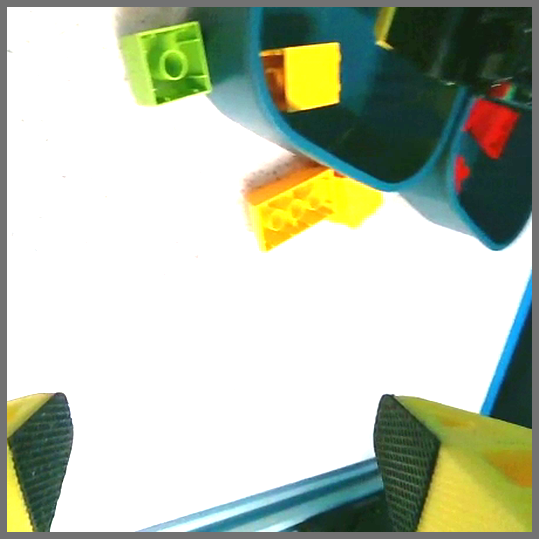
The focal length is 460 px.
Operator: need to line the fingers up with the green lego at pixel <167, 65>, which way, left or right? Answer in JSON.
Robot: {"answer": "left"}
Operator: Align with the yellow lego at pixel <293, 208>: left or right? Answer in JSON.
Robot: {"answer": "right"}
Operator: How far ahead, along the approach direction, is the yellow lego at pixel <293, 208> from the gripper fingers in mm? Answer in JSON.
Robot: {"answer_mm": 198}
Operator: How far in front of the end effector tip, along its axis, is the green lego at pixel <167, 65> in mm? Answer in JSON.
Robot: {"answer_mm": 155}
